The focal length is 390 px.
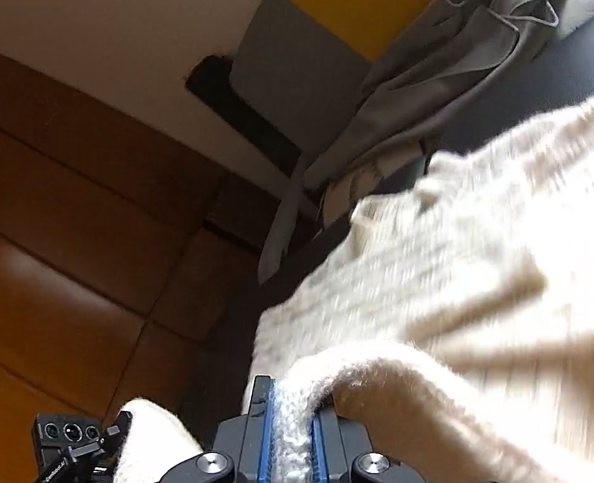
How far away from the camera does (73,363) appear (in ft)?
3.21

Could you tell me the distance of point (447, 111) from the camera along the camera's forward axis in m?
0.60

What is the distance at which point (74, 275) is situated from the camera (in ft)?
3.54

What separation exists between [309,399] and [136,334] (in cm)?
115.9

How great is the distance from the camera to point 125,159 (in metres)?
1.29

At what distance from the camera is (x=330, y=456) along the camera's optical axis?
0.08m

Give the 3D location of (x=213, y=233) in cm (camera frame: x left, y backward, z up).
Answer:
(29.7, -135.0, 2.9)

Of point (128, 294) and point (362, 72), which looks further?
point (128, 294)

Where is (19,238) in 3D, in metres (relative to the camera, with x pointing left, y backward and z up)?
(0.912, -1.022, 0.030)

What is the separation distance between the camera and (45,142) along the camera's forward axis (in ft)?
3.83

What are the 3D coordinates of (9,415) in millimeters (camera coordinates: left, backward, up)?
(861, -816, -498)

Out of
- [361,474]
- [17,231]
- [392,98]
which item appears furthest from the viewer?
[17,231]

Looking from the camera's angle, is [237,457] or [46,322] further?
[46,322]

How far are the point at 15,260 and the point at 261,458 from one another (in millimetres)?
1282

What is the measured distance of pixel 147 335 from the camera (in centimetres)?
112.9

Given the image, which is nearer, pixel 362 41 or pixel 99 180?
pixel 362 41

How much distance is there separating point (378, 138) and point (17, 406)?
1221 mm

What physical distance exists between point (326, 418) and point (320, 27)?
2.955ft

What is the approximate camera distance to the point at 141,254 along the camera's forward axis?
1216 millimetres

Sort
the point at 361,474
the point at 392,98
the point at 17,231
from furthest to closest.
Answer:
the point at 17,231, the point at 392,98, the point at 361,474

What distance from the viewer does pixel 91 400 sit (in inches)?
37.88

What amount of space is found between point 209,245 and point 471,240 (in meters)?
1.11

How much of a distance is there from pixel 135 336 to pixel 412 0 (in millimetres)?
1186
